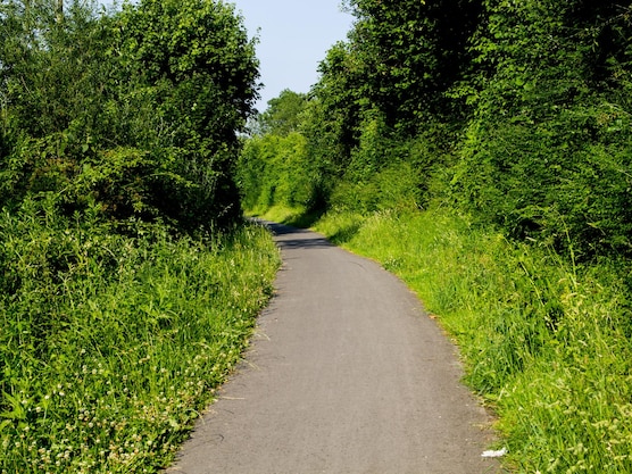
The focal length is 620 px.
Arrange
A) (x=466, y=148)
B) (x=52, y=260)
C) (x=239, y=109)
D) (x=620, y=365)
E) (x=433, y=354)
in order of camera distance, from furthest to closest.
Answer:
1. (x=239, y=109)
2. (x=466, y=148)
3. (x=52, y=260)
4. (x=433, y=354)
5. (x=620, y=365)

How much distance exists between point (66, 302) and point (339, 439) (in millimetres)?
4532

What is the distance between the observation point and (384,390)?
635cm

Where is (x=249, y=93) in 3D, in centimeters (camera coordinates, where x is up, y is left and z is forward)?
(578, 268, 2504)

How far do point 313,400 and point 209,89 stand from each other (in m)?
13.8

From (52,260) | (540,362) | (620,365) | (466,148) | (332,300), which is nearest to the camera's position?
(620,365)

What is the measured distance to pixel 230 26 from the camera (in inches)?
935

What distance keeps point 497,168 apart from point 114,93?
7.75m

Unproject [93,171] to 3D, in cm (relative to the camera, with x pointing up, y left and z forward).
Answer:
(114, 383, 1070)

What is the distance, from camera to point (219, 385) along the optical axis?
21.9 ft

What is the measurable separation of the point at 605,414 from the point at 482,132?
9786 mm

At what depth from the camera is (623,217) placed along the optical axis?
6443 mm

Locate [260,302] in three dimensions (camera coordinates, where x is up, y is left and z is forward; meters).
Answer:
(-1.10, 0.92, 10.34)

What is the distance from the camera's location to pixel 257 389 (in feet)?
21.5

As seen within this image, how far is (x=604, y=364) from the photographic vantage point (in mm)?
4973

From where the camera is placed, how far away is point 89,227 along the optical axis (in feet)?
32.8

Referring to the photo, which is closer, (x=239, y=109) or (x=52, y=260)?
(x=52, y=260)

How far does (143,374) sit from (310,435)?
210cm

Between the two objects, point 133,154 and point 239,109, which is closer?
point 133,154

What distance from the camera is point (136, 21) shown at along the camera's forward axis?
2216 cm

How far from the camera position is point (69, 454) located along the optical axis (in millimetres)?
4938

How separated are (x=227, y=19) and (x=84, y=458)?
70.5ft

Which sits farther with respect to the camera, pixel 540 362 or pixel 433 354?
pixel 433 354
